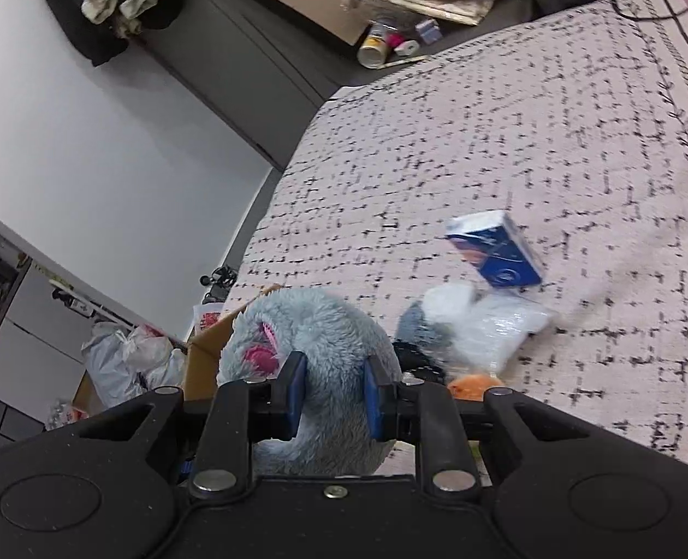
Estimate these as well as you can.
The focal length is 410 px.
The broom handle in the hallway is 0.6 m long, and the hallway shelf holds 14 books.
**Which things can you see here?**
There is a fluffy grey plush item, a blue and white box, clear plastic, a cardboard box, some bags and a patterned cloth.

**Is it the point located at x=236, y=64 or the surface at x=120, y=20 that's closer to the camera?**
The surface at x=120, y=20.

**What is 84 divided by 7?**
84 divided by 7 is 12.

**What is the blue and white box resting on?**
A pale cloth with dark markings

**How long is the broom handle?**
The broom handle is 0.6 m long.

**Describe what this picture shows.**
A black gripper is at a fluffy grey object above a pale patterned cloth, with a small box and other items nearby in a room.

